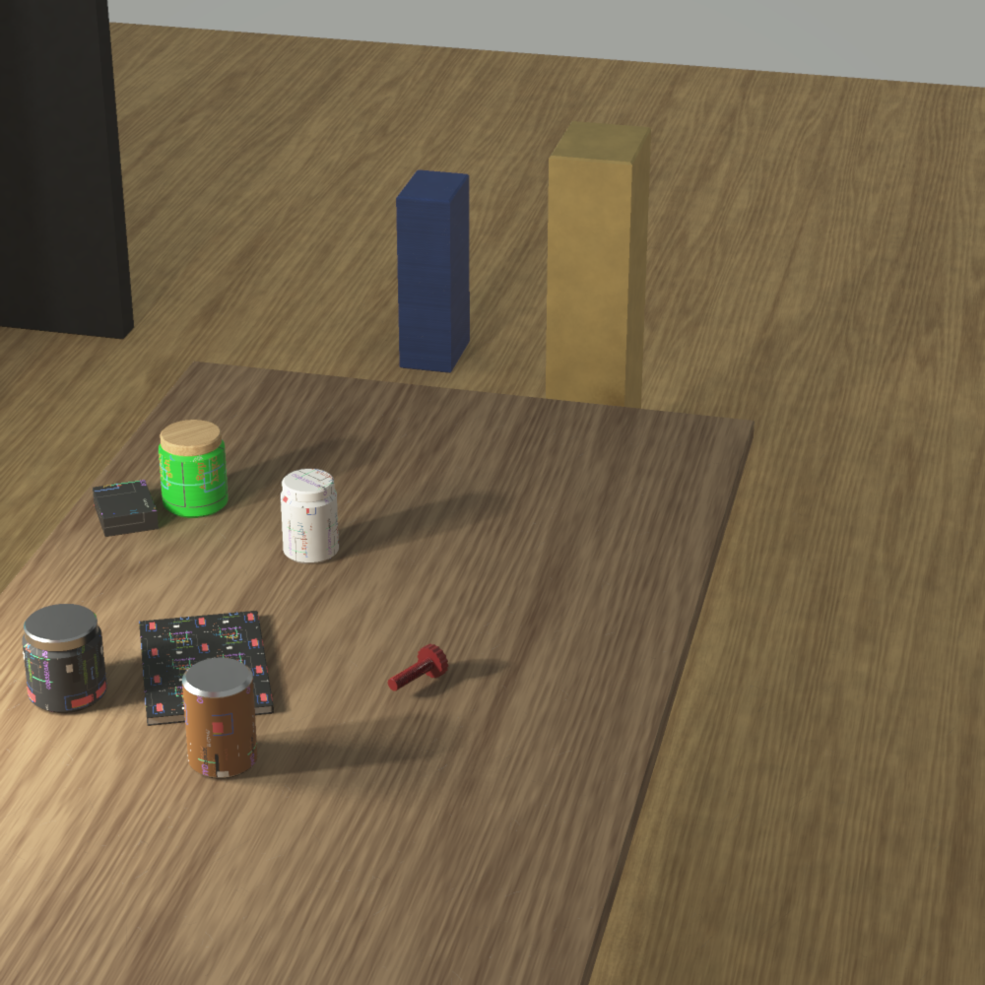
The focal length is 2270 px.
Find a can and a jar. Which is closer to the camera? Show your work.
Can: pixel (220, 717), depth ≈ 236.9 cm
Jar: pixel (309, 516), depth ≈ 276.6 cm
Comparison: 236.9 < 276.6
Answer: can
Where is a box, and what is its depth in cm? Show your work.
Position in the image: (125, 508)
Edges: (97, 512), (153, 503)
Size in the image = √((153 - 97)² + (512 - 503)²) = 57 px
Physical size ≈ 7.2 cm
Distance = focal length × physical size / size in the image = 2270 × 7.2 / 57 = 286.7 cm
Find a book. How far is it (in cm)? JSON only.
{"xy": [191, 646], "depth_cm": 261.8}
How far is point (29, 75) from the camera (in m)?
4.90
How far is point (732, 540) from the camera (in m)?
4.36
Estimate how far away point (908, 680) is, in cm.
393.5
